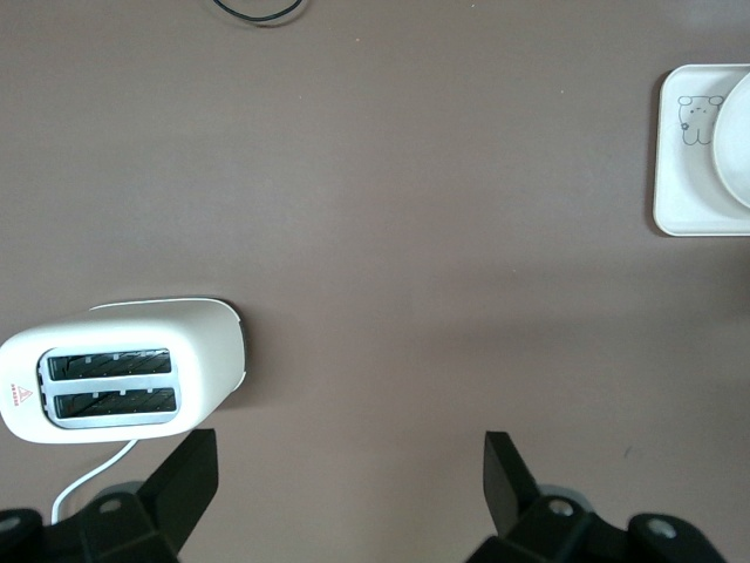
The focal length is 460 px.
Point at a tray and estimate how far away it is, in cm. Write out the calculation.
Position in the image: (694, 205)
Edge pixels: (701, 65), (701, 235)
Apparent span = 235 − 65 = 170 px
True span ≈ 22.1 cm
Depth = focal length × true span / apparent span = 460 × 22.1 / 170 = 59.8 cm
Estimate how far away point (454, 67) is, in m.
0.586
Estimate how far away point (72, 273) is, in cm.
60.1
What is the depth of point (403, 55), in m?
0.583
